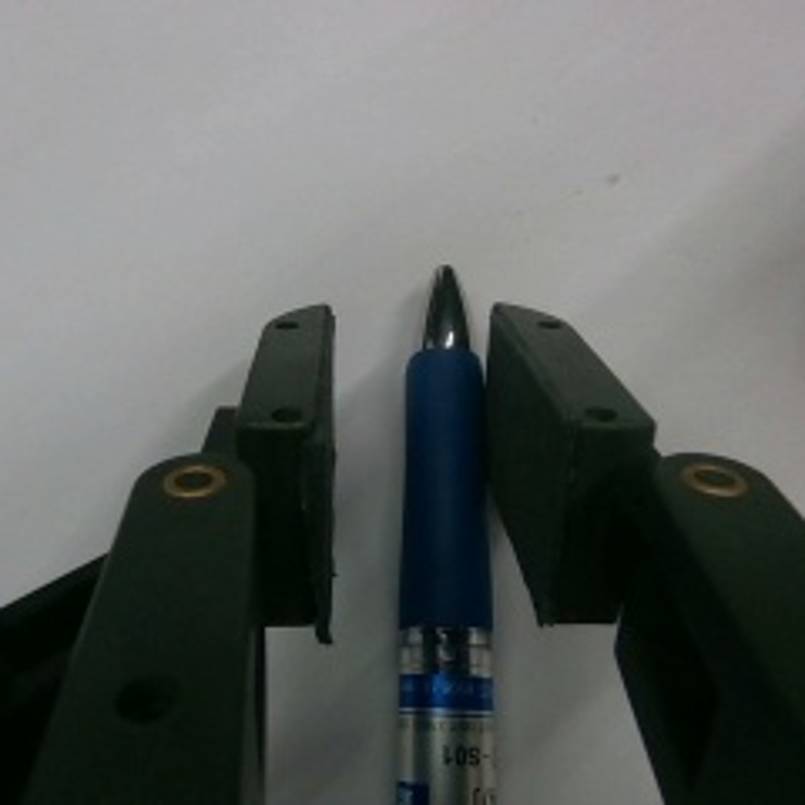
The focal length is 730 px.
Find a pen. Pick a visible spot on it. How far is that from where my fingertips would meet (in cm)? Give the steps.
Where the fingertips would meet: pixel (390, 372), depth ≈ 10.8 cm
Pen: pixel (444, 504), depth ≈ 9.2 cm
Forward = object depth - fingertip depth = 9.2 - 10.8 = -1.6 cm
Right of the fingertips ≈ 0.6 cm
Down from the fingertips ≈ 1.7 cm
Distance = √(forward² + right² + down²) = √((-1.6)² + 0.6² + 1.7²) = 2.4 cm
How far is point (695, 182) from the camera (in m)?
0.131
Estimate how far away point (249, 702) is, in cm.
5.3
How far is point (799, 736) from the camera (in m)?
0.046
